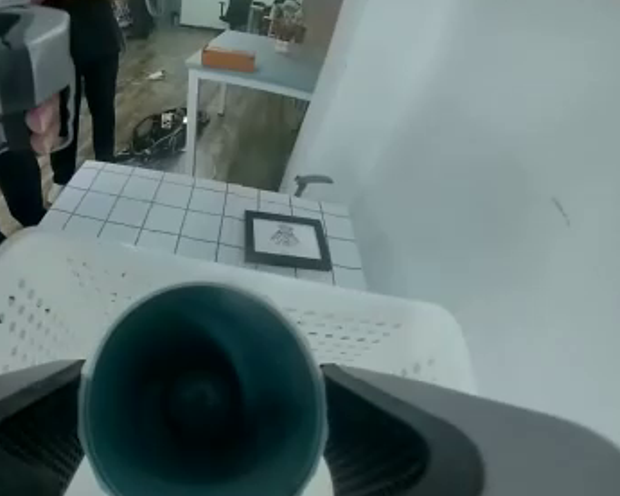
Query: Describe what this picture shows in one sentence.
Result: A gripper holds a dark teal cup over a white perforated basket, next to a white tiled surface with a small framed picture, while a person and a table are visible in the background.
Query: What's the depth to the spot at x=178, y=225 in cm?
Result: 42.4 cm
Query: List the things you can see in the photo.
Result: There is a dark teal cup, gripper jaws, a white basket, a black-framed picture, a tiled surface, a white wall, a table with an orange box on it, and part of a person.
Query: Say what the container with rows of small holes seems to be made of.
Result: It seems to be made of plastic.
Query: camera to the white basket at x=399, y=324 distance pls
Give it in cm.
Result: 23.4 cm
